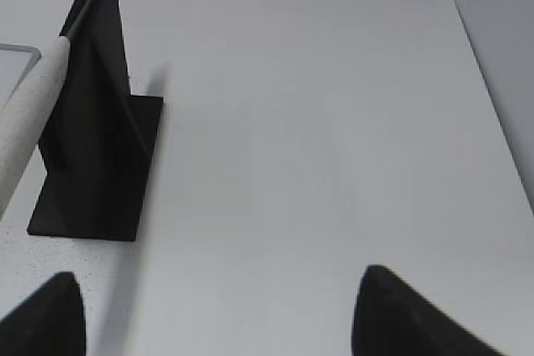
- After mirroring the image top-to-bottom, is the stand seen at [100, 121] on the left or right side?
- Left
- I want a half-size crop that includes the knife handle seen at [12, 143]. Which half do I discard, right or left?
- Right
